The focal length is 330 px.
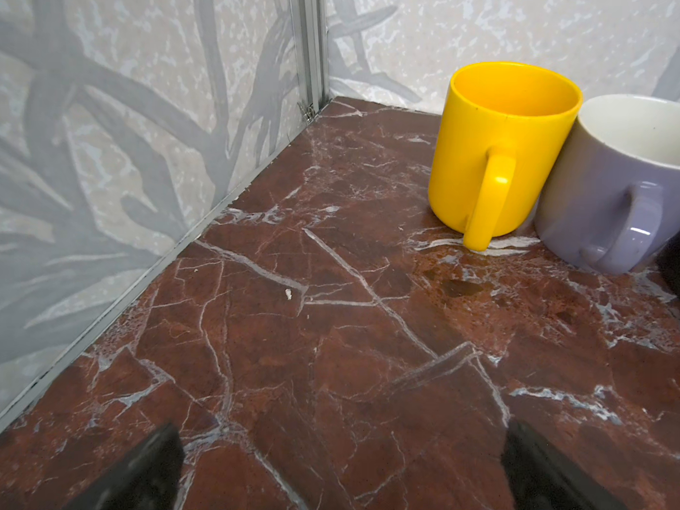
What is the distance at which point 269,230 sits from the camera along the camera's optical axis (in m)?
0.277

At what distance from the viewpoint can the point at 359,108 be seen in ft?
1.356

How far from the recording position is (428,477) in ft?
0.533

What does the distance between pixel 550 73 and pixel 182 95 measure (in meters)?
0.298

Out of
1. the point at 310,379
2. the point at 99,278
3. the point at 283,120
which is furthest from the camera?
the point at 283,120

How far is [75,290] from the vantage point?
26.0 centimetres

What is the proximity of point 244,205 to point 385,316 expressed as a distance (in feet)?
0.524

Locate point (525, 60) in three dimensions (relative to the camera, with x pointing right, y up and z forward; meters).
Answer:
(0.206, 0.202, 0.363)

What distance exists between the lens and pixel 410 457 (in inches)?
6.61

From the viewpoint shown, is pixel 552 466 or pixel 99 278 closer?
pixel 552 466

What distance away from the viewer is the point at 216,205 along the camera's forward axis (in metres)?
0.377

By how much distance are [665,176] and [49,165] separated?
37.4cm

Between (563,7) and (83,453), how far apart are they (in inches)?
19.92

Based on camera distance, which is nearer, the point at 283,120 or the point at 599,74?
the point at 599,74

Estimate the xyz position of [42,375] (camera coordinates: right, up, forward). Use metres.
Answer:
(-0.225, -0.085, 0.253)

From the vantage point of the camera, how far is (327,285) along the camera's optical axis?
0.785 feet

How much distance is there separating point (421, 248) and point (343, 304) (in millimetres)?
78

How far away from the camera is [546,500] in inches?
3.01

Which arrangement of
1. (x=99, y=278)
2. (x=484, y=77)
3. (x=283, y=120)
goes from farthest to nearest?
(x=283, y=120)
(x=99, y=278)
(x=484, y=77)

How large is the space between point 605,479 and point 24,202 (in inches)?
14.39

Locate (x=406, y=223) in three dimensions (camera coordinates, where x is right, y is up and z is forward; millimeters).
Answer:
(56, 25, 279)

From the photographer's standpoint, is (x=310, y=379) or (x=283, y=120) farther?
(x=283, y=120)

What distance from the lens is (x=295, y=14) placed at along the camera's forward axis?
1.306 feet
